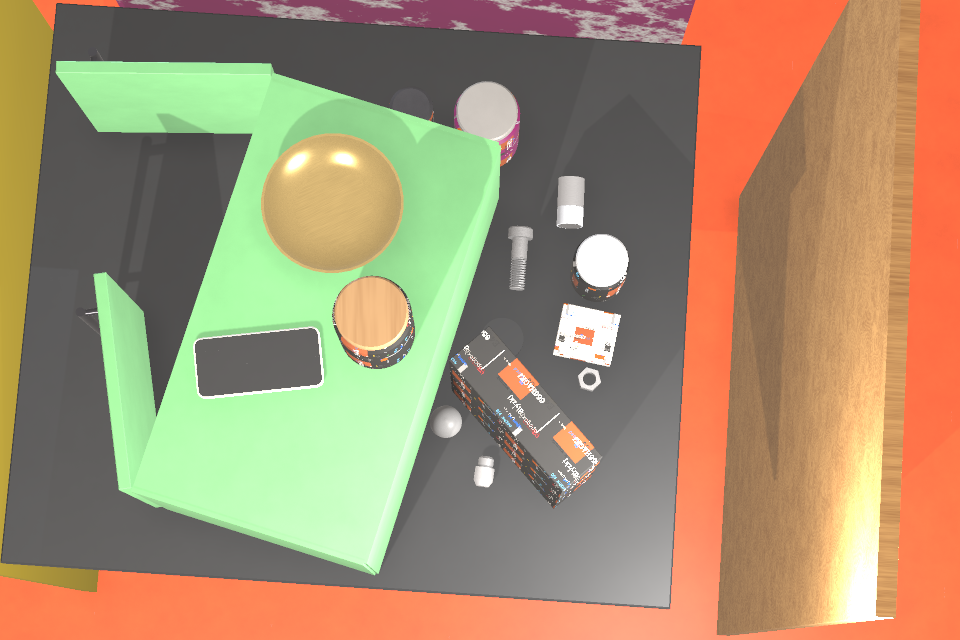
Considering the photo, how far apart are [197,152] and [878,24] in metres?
0.897

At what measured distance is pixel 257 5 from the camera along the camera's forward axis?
333.1 centimetres

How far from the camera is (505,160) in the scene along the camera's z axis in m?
2.822

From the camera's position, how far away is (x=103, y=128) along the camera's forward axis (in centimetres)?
283.0

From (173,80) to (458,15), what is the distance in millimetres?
806

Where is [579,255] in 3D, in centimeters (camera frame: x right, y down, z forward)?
(12.0, -7.8, 271.0)

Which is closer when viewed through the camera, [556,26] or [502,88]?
[502,88]

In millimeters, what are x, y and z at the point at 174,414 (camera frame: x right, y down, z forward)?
(-340, 105, 2504)

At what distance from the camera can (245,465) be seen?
2495 millimetres

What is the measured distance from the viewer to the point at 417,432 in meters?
2.663

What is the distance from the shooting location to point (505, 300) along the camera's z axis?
2.820 metres

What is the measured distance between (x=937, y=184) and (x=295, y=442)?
1668mm

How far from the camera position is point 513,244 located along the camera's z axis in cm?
280.9

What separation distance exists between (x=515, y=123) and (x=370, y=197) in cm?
25.7

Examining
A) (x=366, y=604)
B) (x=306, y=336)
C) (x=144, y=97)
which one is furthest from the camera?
(x=366, y=604)

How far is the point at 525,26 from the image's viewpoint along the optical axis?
3.344 m

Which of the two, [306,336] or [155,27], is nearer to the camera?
[306,336]
